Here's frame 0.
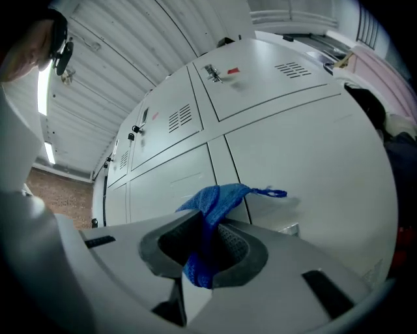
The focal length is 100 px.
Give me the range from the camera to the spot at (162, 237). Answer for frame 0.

5.4 cm

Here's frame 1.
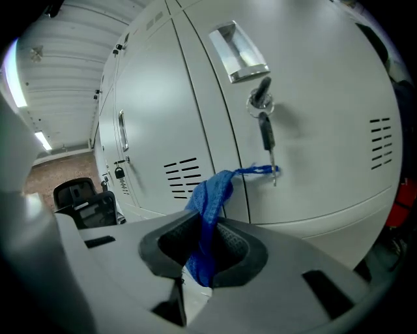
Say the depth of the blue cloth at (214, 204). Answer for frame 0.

9.7 cm

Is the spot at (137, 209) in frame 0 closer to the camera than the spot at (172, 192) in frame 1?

no

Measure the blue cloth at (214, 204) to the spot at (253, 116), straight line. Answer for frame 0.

14.1 cm

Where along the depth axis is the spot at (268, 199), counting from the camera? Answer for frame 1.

9.7 cm

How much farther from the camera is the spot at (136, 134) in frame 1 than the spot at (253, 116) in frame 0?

3.7 cm

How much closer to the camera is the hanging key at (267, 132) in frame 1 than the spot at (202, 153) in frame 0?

10.6 cm

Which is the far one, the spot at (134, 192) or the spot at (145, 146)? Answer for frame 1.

the spot at (134, 192)

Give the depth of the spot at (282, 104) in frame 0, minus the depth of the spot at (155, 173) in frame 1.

-5.1 cm

